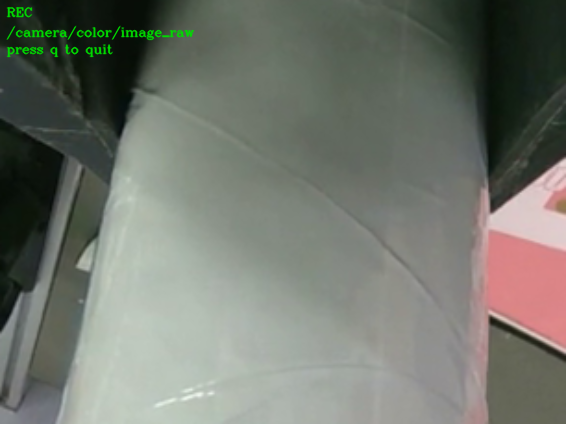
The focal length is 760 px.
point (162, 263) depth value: 9 centimetres
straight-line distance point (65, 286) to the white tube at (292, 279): 55 centimetres
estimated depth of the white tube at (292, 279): 8 centimetres
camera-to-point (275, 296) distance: 8 centimetres
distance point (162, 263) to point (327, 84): 3 centimetres
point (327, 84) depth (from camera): 9 centimetres
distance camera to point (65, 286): 61 centimetres
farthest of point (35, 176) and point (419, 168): point (35, 176)
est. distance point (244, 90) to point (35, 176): 45 centimetres
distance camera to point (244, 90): 9 centimetres
